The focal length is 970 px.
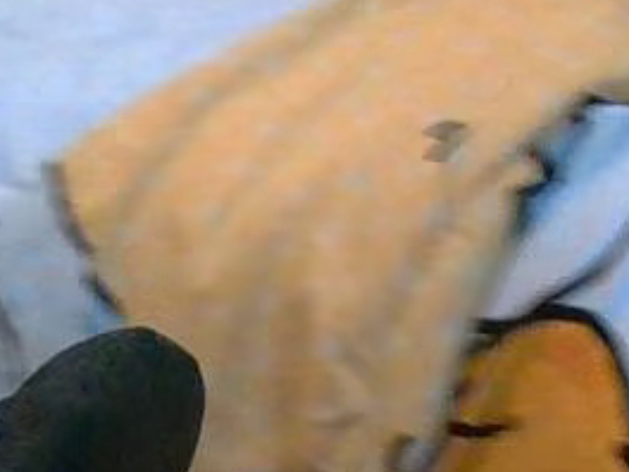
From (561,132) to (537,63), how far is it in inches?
1.97

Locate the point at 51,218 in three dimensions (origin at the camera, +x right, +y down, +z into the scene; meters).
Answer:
(-0.132, -0.008, 0.521)

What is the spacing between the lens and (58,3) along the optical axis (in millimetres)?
695

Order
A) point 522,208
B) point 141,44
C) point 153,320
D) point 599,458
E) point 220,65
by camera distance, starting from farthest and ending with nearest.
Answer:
point 141,44 → point 220,65 → point 153,320 → point 522,208 → point 599,458

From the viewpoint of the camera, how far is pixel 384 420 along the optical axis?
1.263 ft

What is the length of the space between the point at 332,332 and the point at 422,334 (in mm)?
39

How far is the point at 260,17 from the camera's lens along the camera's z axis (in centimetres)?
62.1

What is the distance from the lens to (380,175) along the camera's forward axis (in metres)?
0.42

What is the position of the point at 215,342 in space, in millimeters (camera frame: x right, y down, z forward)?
(-42, 48, 441)

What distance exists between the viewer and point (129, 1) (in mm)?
678

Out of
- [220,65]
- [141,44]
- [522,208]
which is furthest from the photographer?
[141,44]

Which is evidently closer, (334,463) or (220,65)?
(334,463)

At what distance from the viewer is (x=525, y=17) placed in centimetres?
46.8

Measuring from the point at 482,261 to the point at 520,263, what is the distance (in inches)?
0.59

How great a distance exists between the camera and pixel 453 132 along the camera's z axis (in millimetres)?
415

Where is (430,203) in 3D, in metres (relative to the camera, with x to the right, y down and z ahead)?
(0.048, -0.012, 0.397)

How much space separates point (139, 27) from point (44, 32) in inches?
2.60

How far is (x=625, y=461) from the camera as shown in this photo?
0.32m

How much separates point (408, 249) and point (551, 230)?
5.8cm

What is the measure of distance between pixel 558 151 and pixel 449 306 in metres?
0.08

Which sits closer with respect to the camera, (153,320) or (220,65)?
(153,320)

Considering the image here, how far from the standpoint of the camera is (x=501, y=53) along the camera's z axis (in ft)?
1.47

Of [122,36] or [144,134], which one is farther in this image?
[122,36]
